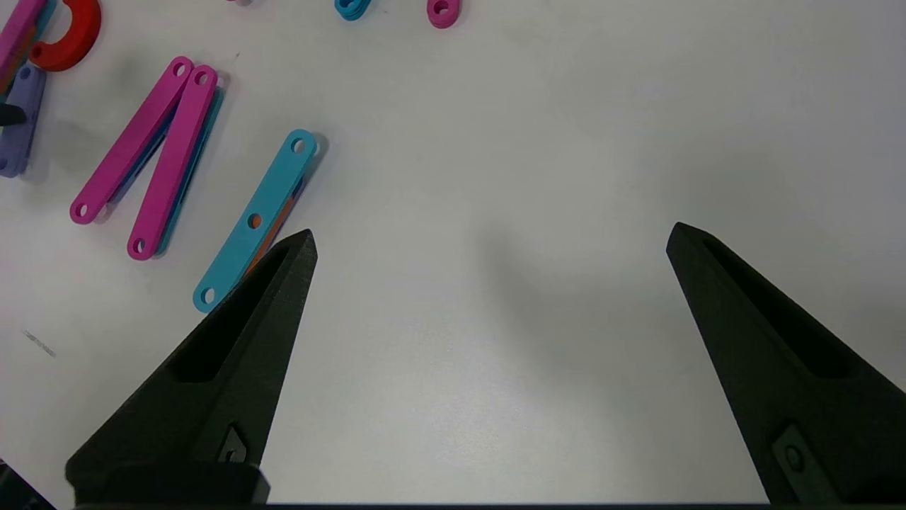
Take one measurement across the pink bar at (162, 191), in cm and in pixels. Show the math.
Real span ≈ 12.8 cm
Opposite edges: (137, 259), (208, 66)
Span in pixels = sqrt((208 - 137)^2 + (259 - 66)^2) = 206 px
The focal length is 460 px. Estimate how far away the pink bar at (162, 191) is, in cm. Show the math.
Distance = focal length * real span / span in pixels = 460 * 12.8 / 206 = 28.6 cm
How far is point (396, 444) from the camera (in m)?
0.232
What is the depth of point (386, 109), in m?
0.267
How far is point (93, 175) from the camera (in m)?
0.299
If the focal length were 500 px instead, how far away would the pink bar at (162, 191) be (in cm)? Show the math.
Distance = focal length * real span / span in pixels = 500 * 12.8 / 206 = 31.1 cm
